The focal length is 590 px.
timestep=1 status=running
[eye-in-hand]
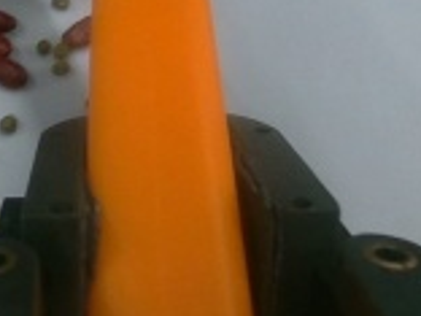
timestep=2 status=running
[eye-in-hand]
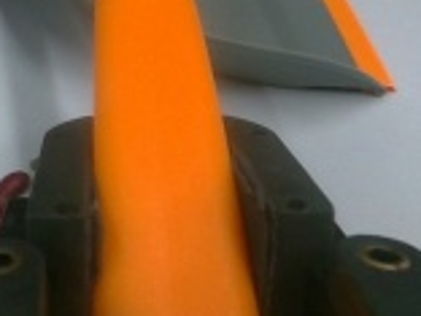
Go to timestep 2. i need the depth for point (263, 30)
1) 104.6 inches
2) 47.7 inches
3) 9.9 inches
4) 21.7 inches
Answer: 3)
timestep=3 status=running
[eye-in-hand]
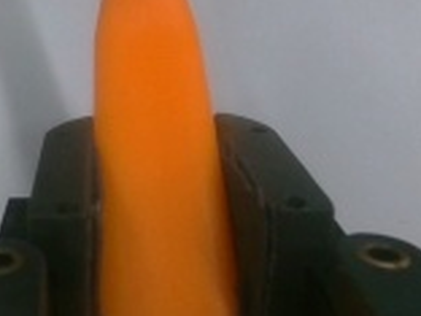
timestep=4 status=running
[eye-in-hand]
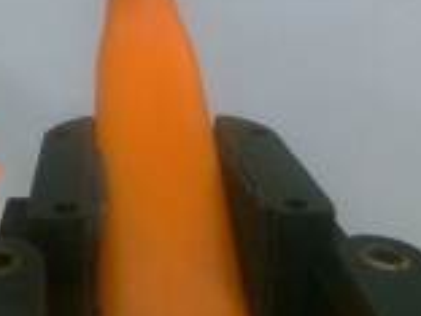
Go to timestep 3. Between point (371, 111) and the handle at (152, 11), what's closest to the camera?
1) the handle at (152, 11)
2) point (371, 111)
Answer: 1)
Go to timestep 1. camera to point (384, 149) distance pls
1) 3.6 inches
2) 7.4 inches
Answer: 2)
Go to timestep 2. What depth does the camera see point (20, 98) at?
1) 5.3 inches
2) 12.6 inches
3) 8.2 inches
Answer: 3)
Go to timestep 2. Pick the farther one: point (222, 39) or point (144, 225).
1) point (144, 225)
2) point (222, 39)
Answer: 2)
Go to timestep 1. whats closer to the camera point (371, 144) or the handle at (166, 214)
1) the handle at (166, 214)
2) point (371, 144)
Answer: 1)
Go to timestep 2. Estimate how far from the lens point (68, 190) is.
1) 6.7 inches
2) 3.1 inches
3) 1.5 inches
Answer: 2)
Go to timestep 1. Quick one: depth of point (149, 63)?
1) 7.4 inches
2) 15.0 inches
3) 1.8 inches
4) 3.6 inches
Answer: 4)
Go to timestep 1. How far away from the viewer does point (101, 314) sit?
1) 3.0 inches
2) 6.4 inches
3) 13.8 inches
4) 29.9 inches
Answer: 1)
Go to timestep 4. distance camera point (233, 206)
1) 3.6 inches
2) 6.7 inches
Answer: 1)
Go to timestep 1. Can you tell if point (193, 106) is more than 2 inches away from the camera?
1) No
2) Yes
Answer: 2)
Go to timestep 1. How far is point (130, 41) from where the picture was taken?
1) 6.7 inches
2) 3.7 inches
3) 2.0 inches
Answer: 2)
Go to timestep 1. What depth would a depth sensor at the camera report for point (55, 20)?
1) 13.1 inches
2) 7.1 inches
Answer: 2)
